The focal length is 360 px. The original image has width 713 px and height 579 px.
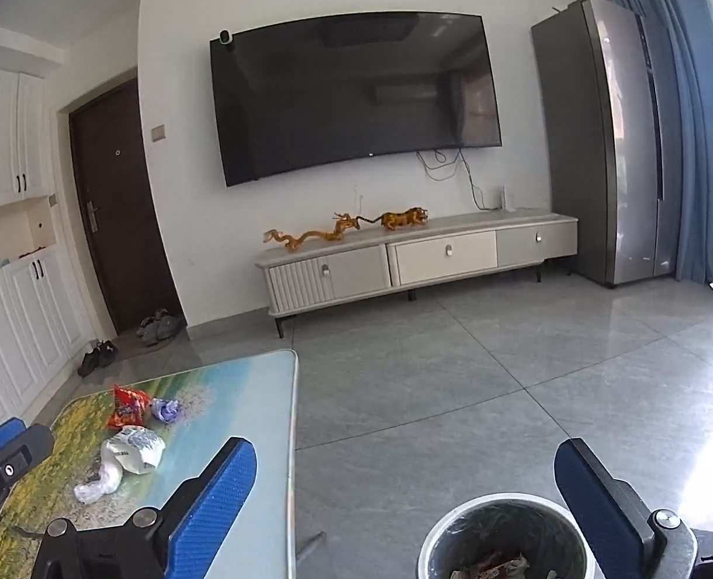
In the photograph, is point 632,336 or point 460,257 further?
point 460,257

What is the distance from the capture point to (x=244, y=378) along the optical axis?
1.829 feet

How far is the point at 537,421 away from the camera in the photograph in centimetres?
90.7

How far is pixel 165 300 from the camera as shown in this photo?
255.7 cm

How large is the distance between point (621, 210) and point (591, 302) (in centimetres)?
55.4

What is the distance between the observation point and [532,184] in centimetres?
205.9

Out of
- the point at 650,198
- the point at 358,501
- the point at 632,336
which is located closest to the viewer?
the point at 358,501

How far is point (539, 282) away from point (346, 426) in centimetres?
149.5

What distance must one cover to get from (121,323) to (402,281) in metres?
2.368

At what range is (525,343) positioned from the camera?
1.342m

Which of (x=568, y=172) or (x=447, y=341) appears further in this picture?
(x=568, y=172)

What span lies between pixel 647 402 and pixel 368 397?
37.71 inches

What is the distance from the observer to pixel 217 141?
1.769 metres

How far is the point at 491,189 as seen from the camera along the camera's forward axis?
2.035 metres

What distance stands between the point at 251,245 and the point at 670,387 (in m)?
2.061

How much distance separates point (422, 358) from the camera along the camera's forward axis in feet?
4.543

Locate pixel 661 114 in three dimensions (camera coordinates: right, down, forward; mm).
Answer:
(1686, -1126, 1344)

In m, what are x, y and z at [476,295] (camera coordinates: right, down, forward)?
(0.648, 0.027, 1.894)

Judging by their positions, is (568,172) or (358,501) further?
(568,172)

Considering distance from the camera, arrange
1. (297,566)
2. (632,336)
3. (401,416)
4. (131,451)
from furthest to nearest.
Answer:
(632,336) > (401,416) > (297,566) > (131,451)

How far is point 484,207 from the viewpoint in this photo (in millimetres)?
2064

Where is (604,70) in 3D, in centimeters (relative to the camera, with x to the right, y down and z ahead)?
(119.7, -120.7, 128.5)

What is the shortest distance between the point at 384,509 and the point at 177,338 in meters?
1.884
